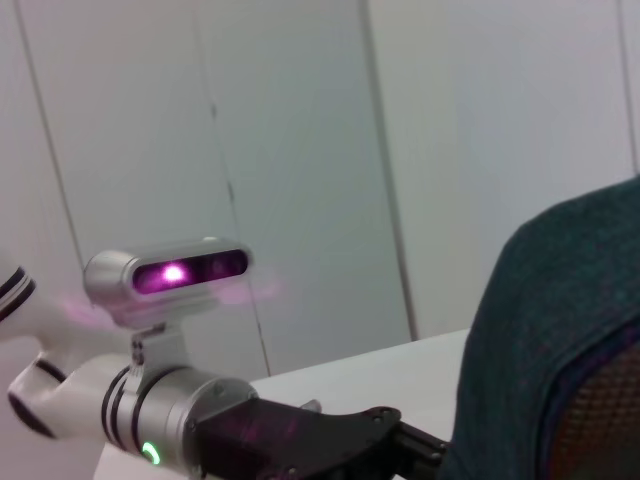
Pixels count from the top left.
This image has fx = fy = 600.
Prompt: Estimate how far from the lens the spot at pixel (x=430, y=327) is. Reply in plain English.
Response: From where the picture was taken, the spot at pixel (x=430, y=327) is about 1322 millimeters away.

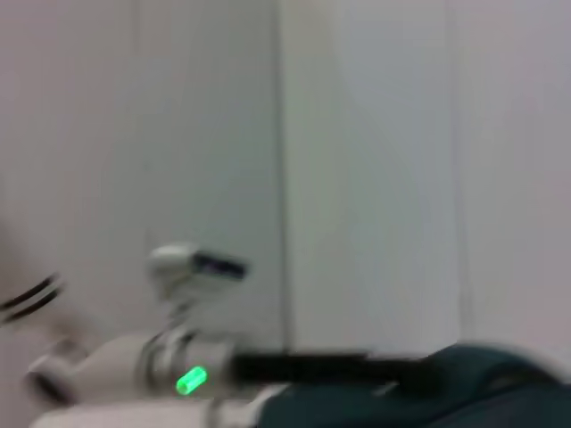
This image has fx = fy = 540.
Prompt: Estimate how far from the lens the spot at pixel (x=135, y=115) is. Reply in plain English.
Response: From where the picture was taken, the spot at pixel (x=135, y=115) is about 1367 millimeters away.

